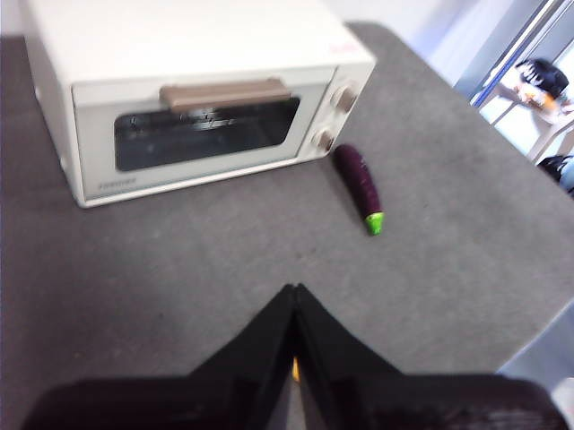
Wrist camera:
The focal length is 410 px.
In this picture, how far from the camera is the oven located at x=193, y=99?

Roughly 14.8 in.

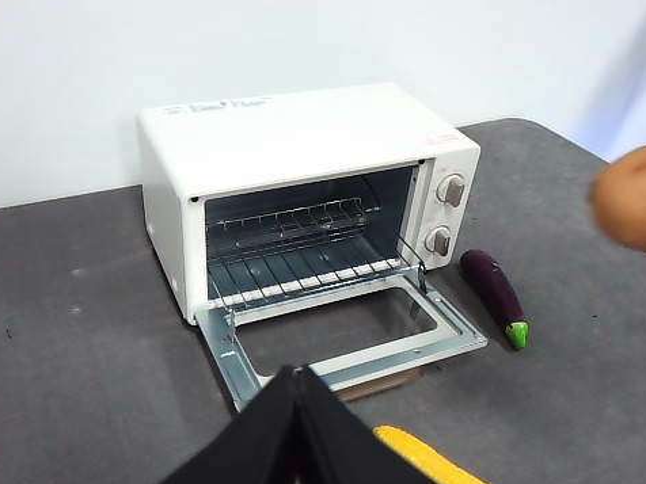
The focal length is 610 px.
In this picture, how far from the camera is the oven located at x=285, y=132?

Roughly 27.7 in.

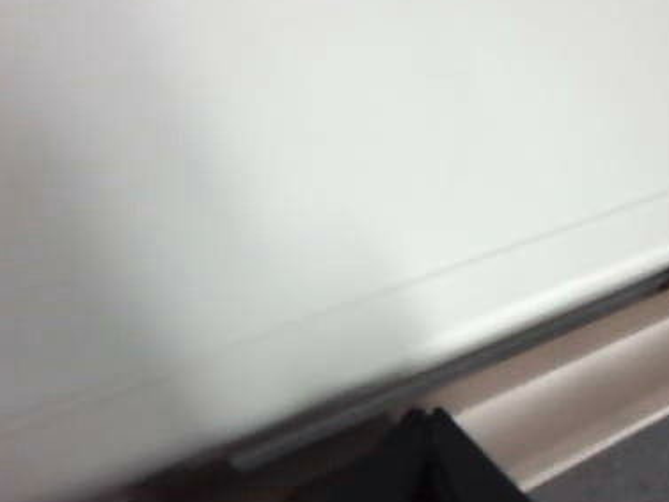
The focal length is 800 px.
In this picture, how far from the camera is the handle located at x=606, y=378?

Roughly 5.8 in.

